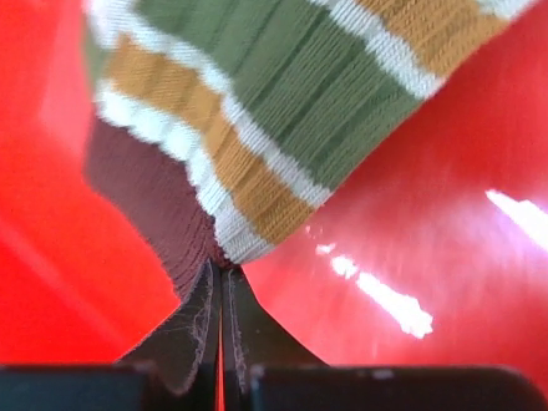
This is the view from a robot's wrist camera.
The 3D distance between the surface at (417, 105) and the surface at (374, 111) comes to 1.0 centimeters.
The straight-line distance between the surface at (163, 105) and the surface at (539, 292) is 11.8 centimeters.
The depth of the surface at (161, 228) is 15.2 centimeters.
